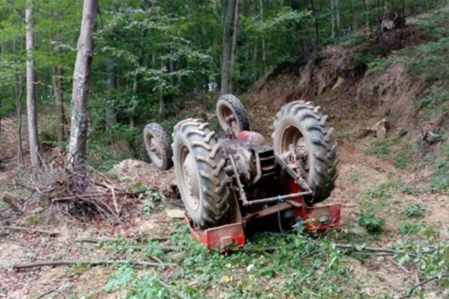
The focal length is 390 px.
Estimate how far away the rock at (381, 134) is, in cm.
951.6
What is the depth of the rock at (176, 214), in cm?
550.4
